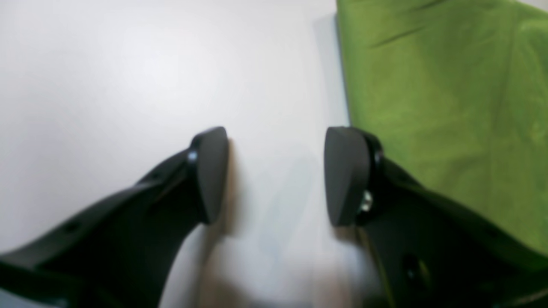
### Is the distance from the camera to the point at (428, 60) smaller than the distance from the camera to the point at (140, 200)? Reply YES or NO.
NO.

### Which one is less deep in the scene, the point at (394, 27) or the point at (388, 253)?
The point at (388, 253).

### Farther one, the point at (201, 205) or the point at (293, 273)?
The point at (293, 273).

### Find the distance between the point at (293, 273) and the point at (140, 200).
8.1 centimetres.

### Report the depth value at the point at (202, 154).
8.0 centimetres.

